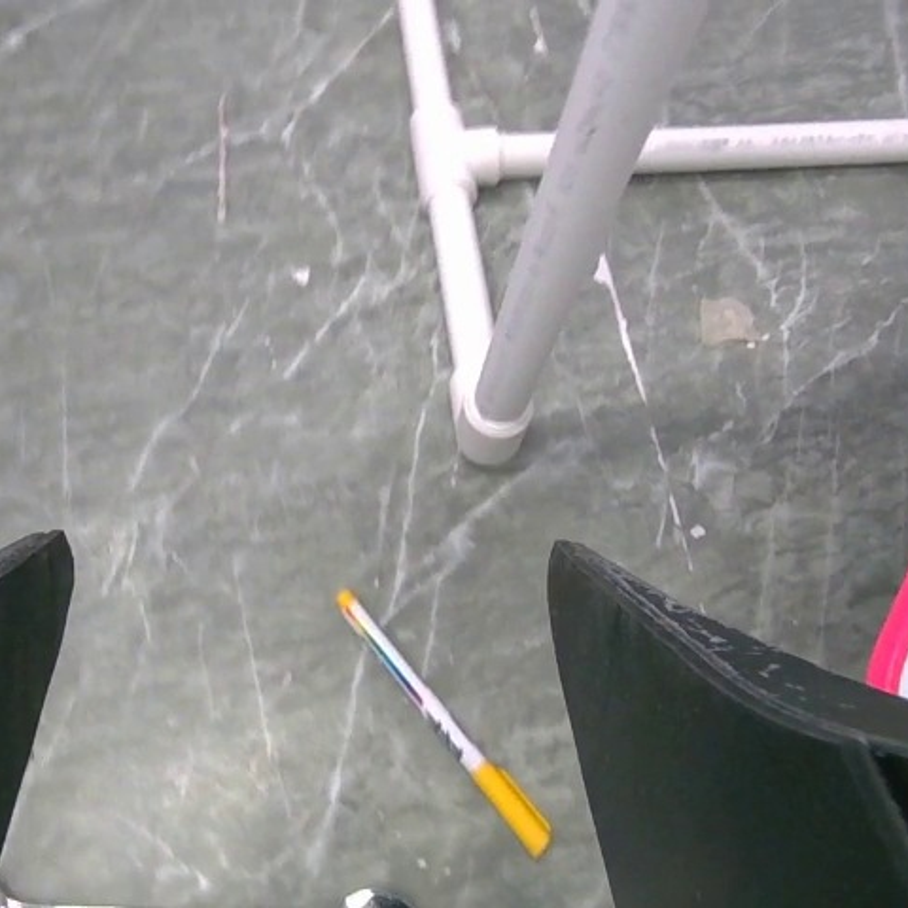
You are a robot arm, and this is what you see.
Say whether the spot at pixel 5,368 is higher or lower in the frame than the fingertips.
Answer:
higher
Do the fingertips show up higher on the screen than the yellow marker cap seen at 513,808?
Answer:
yes
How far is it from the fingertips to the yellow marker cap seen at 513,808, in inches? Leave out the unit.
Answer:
10.1
